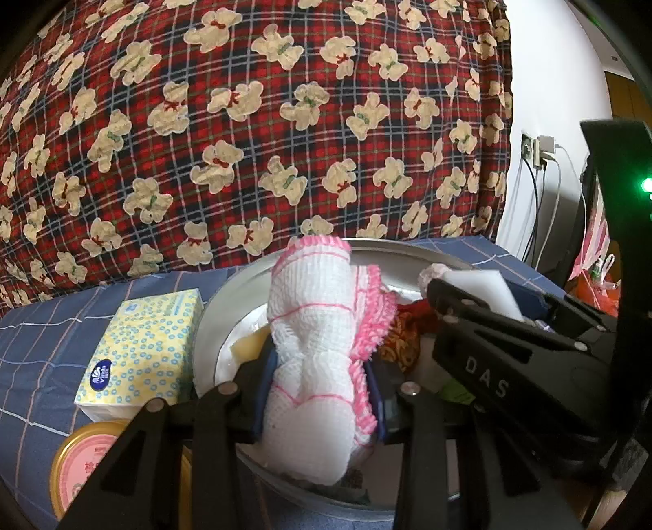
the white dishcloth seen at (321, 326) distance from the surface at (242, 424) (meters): 0.045
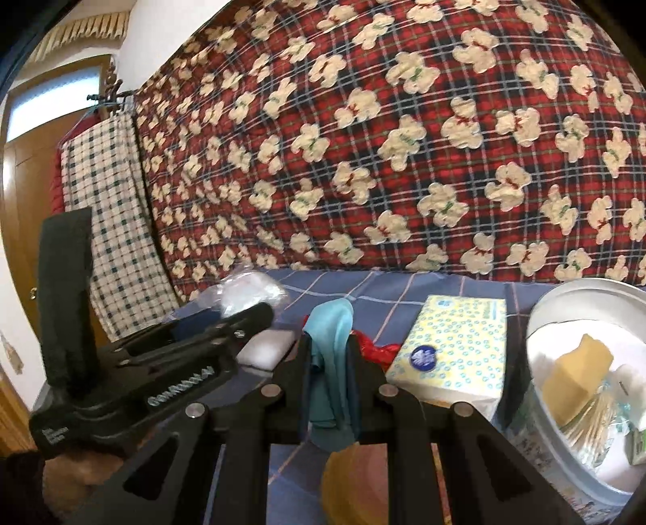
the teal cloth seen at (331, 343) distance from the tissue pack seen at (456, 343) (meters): 0.130
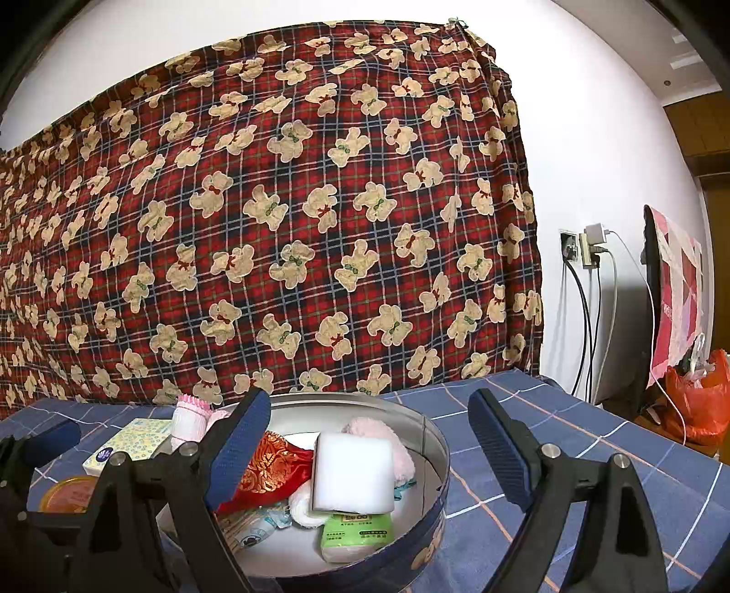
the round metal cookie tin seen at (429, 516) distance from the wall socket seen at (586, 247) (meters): 0.748
